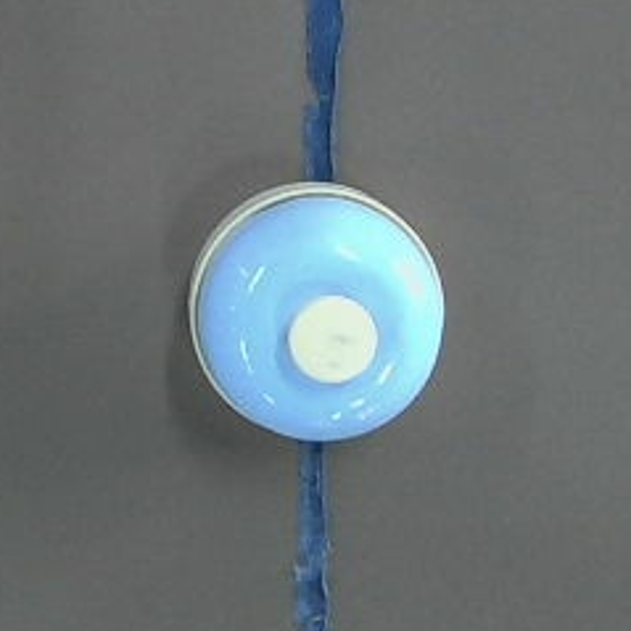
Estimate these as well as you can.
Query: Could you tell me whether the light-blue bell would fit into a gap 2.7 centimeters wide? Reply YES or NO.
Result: NO
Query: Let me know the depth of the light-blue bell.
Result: Approximately 28.2 centimeters
